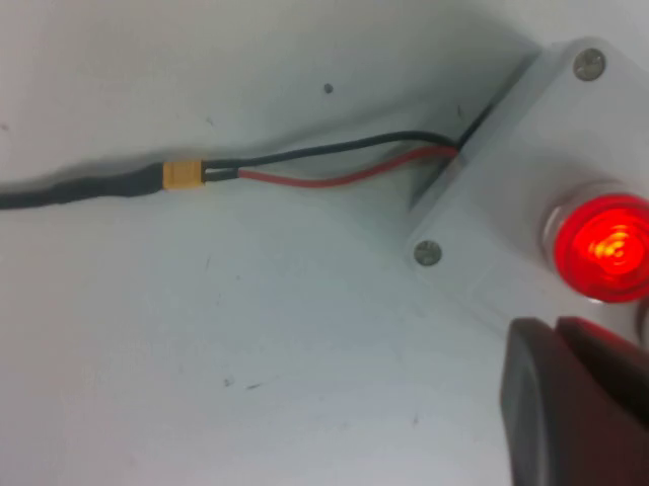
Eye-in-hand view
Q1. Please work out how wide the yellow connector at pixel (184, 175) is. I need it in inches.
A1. approx. 0.4 inches

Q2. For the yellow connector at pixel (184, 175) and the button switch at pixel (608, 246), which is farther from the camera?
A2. the yellow connector

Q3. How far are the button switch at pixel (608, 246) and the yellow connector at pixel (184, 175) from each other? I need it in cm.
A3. approx. 15.4 centimeters

